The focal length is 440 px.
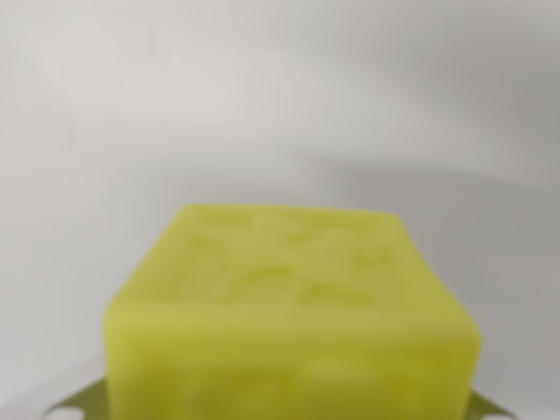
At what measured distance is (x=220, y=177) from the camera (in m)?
0.184

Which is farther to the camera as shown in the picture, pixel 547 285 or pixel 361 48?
pixel 547 285

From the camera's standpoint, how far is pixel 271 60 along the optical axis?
0.558 feet

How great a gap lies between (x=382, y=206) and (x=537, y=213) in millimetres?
65

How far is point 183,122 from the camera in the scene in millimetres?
178

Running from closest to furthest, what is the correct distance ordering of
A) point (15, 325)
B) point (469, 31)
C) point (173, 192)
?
1. point (469, 31)
2. point (173, 192)
3. point (15, 325)

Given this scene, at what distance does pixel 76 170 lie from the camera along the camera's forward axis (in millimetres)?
184

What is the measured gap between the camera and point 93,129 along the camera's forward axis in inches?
7.06

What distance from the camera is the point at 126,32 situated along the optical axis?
0.552ft

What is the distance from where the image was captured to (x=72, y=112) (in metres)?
0.177

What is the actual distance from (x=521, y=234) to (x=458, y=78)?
72mm

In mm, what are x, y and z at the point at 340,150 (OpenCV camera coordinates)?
(22, -25, 180)

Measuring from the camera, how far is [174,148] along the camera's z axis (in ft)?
0.593

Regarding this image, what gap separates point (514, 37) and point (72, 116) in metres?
0.173

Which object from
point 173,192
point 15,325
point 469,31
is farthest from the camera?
point 15,325

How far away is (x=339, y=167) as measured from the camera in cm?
18.2

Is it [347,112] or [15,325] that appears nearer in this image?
[347,112]

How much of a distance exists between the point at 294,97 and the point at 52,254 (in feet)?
0.412

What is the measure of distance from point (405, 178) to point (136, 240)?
118 mm

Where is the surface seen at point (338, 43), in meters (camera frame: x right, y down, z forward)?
(0.019, -0.064, 0.168)

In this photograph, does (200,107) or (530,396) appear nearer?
(200,107)

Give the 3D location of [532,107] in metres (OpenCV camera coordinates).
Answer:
(0.096, -0.041, 0.174)

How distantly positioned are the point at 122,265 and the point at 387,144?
0.412 feet
